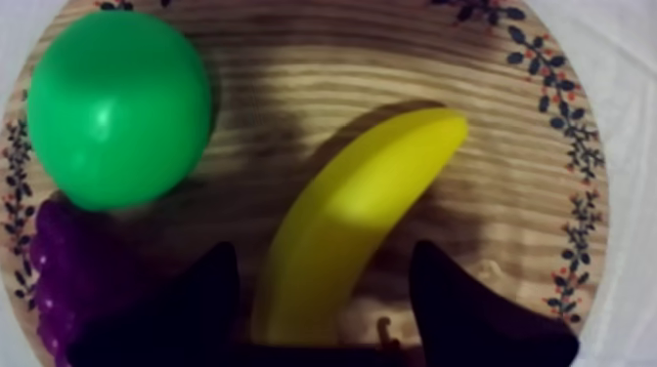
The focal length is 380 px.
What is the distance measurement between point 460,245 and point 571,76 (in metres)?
0.088

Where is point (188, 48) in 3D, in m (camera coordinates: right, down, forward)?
(-0.044, -0.040, 0.100)

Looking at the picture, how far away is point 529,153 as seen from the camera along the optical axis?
0.471 feet

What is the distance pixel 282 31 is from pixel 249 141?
43 millimetres

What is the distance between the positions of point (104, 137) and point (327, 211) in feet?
0.223

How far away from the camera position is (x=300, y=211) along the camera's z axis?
0.396 feet

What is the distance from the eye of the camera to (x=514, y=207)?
150 millimetres

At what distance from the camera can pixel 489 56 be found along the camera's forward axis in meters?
0.134

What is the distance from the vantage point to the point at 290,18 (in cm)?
13.1

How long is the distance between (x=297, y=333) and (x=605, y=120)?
6.68 inches

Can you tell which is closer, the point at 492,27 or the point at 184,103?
the point at 184,103

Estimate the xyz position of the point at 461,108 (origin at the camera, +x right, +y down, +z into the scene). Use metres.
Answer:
(0.048, -0.029, 0.141)

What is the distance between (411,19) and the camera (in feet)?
0.431

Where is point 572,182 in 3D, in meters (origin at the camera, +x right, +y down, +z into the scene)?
(0.103, -0.001, 0.145)

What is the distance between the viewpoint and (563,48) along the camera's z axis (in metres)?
0.144

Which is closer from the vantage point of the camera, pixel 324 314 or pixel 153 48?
pixel 153 48

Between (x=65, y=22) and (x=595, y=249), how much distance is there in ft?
0.857

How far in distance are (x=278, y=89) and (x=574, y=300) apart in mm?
169

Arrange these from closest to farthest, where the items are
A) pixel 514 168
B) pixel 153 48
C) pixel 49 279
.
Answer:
pixel 153 48 < pixel 49 279 < pixel 514 168

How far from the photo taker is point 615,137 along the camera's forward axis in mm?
155

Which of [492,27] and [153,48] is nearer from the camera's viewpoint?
[153,48]

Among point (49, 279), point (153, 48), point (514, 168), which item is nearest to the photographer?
point (153, 48)

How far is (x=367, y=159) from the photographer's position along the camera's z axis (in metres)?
0.116
